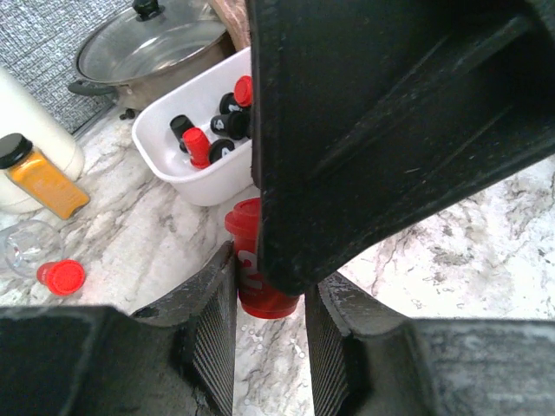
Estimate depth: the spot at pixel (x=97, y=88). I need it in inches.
17.6 in
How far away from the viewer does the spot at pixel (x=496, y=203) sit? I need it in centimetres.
30.7 cm
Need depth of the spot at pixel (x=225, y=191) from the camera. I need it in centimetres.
36.0 cm
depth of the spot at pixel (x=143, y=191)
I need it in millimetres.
426 mm
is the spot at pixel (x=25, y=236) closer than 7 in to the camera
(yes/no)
no
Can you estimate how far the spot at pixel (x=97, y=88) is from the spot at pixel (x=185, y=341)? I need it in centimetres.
48.0 cm
